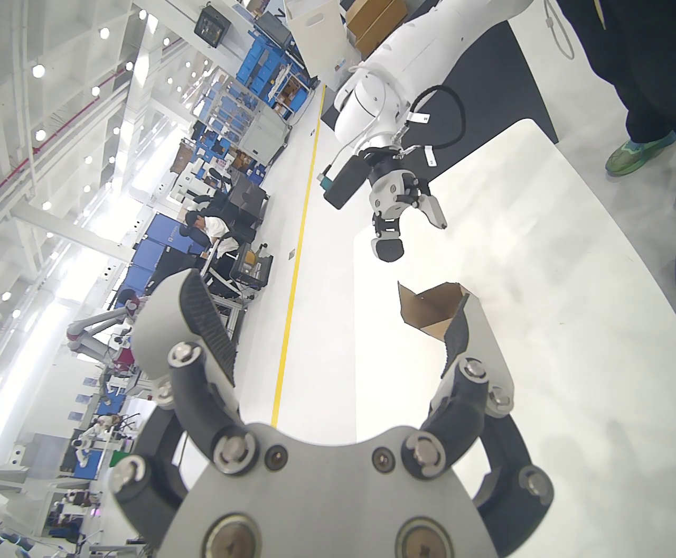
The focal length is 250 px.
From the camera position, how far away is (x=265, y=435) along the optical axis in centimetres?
6.3

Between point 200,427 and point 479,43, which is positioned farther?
point 479,43

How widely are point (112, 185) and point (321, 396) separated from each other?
25.578 feet

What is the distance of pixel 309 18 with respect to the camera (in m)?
0.902

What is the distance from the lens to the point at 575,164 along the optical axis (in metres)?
1.075

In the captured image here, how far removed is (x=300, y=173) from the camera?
3979 millimetres

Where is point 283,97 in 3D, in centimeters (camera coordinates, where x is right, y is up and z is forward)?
(-110.9, 446.5, 594.2)

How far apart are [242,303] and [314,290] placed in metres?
1.651

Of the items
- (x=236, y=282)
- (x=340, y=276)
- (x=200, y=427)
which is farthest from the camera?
(x=236, y=282)

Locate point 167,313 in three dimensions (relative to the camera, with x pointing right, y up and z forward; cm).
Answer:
(-5.7, -1.1, 8.6)

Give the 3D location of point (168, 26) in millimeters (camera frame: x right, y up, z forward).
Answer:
(-3317, 5243, 4672)

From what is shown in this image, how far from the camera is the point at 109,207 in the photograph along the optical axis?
5979 mm

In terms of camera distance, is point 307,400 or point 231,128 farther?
point 231,128

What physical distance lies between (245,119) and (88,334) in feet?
15.746

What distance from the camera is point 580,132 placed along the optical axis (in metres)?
1.095

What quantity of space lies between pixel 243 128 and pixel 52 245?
16.036 feet

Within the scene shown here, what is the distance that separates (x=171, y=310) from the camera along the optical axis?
0.087 meters

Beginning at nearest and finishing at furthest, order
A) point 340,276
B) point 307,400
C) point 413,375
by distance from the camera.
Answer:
1. point 413,375
2. point 307,400
3. point 340,276

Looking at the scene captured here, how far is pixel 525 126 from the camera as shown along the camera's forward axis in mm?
569

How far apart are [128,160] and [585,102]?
8.314 meters

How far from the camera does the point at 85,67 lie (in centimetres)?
445.2

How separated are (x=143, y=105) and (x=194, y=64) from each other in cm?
154.2

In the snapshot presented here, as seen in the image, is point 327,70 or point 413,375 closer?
point 413,375
